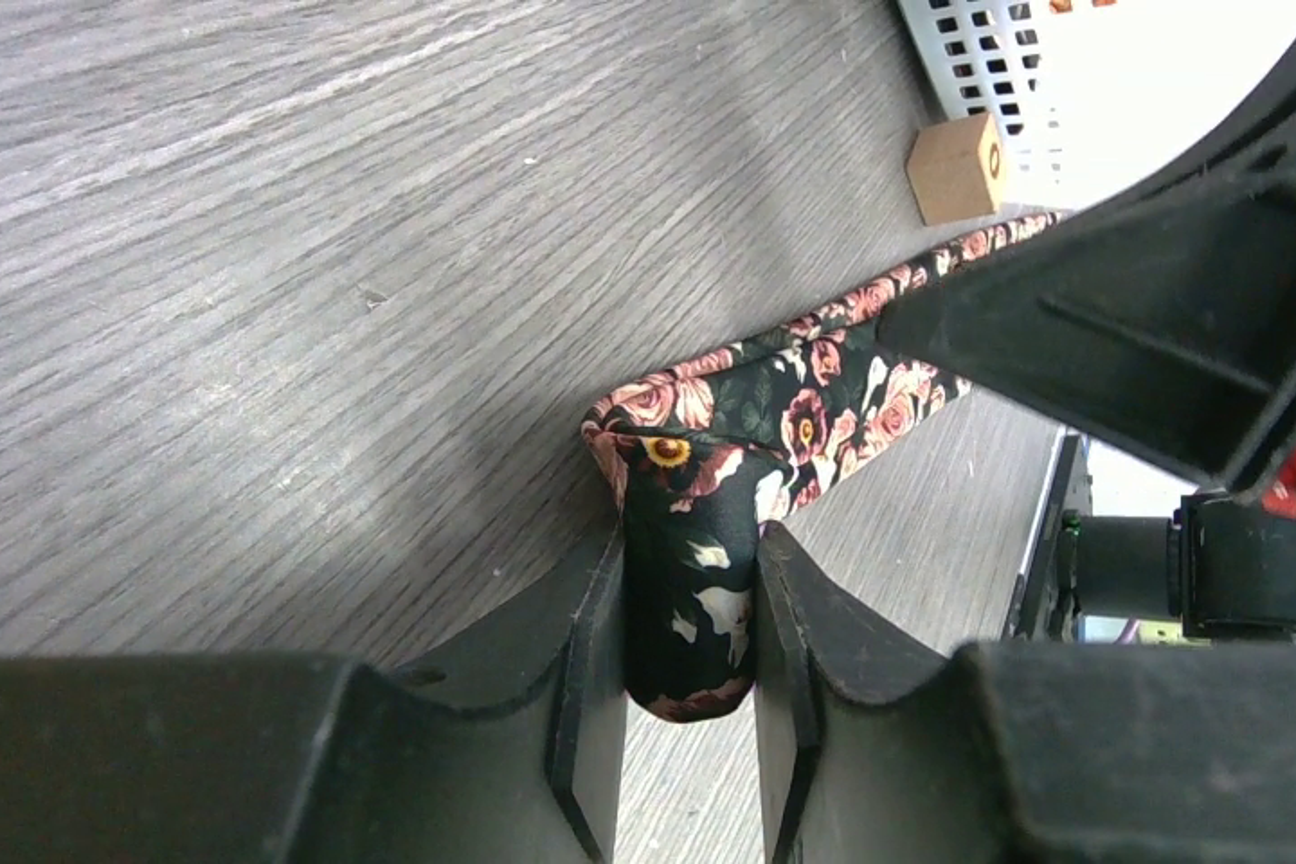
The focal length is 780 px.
Prompt: What's the minimum gripper opening that fits around the wooden cube near x=956, y=166? A rough figure will do.
Response: 4 centimeters

Prompt: Work out how far the wooden cube near x=956, y=166 is from the camera's viewpoint. A rough figure will do.
Response: 30 centimeters

Prompt: What is the depth value of the white basket near x=978, y=36? A rough figure will do.
Response: 29 centimeters

